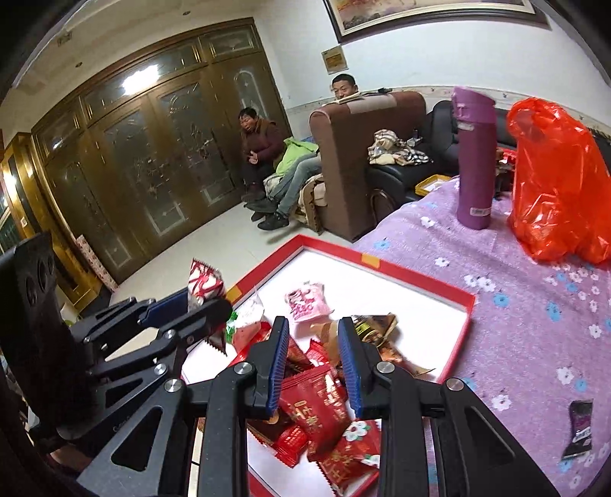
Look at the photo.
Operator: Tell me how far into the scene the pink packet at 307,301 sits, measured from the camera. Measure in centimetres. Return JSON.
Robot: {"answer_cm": 24}
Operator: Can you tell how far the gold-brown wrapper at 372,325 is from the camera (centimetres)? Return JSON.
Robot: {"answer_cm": 19}
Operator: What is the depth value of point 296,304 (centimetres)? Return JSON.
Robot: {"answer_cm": 24}
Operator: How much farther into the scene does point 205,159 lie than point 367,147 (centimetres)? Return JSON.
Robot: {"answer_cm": 126}
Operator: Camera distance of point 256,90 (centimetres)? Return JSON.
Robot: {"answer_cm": 246}
